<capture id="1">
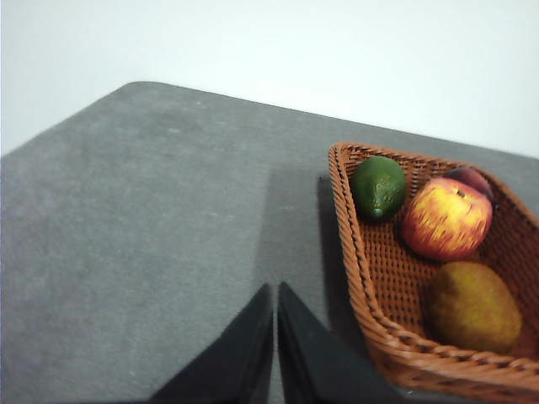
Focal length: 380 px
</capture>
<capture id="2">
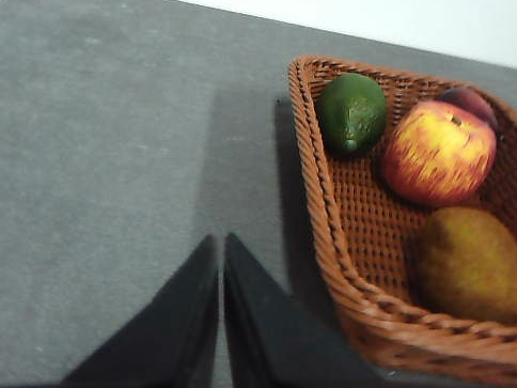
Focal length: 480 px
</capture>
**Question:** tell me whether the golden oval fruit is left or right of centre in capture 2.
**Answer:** Right

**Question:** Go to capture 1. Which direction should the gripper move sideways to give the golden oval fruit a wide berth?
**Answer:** Left

